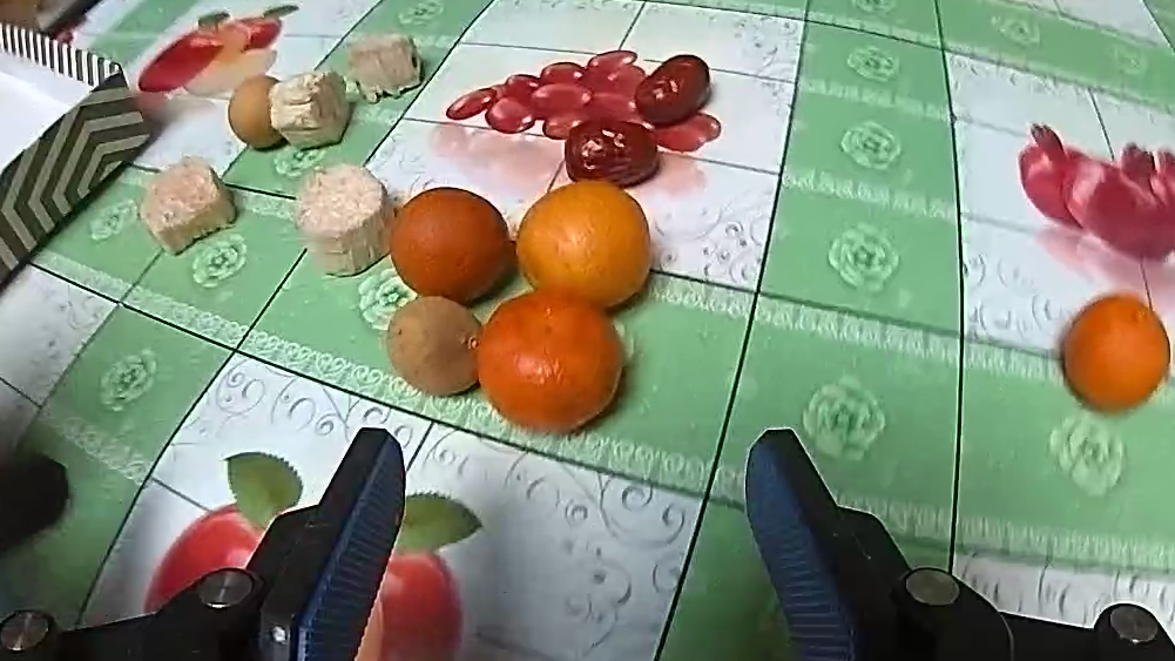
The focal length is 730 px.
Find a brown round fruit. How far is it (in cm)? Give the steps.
Position in the image: (429, 337)
Edge pixels: (428, 394), (435, 296)
Size in pixels = sqrt((435 - 428)^2 + (394 - 296)^2) = 98 px
Real size ≈ 2.4 cm
Distance = focal length * real size / size in pixels = 730 * 2.4 / 98 = 17.9 cm
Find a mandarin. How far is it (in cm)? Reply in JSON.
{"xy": [1114, 342], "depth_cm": 14.1}
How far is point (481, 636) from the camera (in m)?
0.137
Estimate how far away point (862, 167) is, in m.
0.217
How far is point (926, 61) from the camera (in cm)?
25.2
